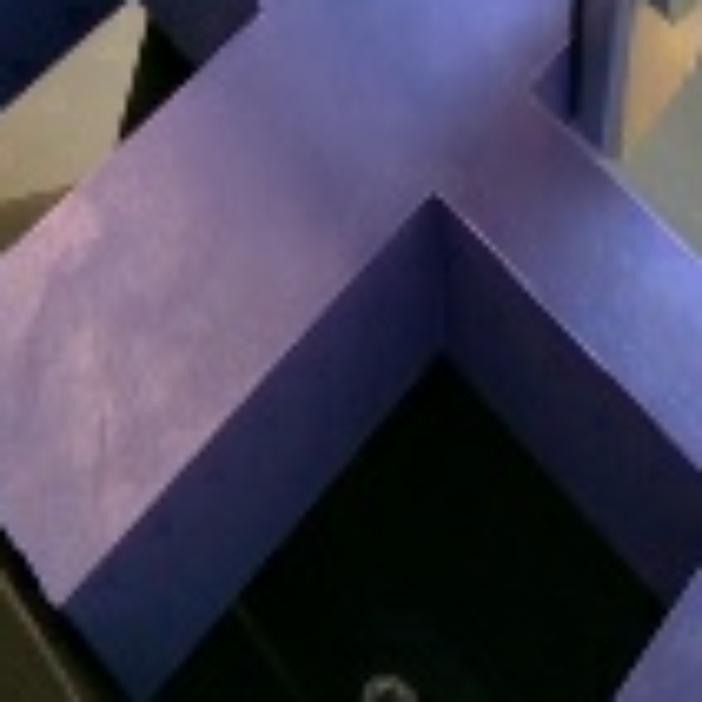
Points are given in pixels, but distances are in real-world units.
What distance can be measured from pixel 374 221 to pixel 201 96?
2.6 centimetres

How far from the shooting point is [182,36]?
166 millimetres

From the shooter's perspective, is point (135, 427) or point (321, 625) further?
point (321, 625)

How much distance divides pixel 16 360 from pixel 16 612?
22 mm

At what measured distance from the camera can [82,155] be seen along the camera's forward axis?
0.218 m

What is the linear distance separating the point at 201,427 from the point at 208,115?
0.031m

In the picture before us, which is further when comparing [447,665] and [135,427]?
[447,665]

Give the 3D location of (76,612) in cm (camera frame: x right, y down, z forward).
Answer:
(-2.7, 1.9, 10.8)

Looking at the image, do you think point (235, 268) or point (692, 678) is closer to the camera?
point (692, 678)

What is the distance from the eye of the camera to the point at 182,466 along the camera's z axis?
0.109 m

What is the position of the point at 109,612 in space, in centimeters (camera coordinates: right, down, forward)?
(-2.5, 2.0, 11.3)

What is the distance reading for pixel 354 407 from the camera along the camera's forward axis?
130 millimetres

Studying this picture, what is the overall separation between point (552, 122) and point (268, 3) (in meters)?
0.039

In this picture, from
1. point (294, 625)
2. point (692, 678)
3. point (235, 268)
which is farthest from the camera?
point (294, 625)

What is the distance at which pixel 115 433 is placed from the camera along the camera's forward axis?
0.111 meters

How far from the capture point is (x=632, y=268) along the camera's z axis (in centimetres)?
11.3

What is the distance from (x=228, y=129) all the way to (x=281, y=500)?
3.4 centimetres

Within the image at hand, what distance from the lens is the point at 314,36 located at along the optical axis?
12.9 cm

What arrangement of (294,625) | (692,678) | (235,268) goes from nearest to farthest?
(692,678)
(235,268)
(294,625)

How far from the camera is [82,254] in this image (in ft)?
0.391

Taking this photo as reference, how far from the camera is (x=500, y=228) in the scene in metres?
0.116

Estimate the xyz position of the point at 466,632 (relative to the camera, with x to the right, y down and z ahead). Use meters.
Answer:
(0.019, 0.033, 0.167)
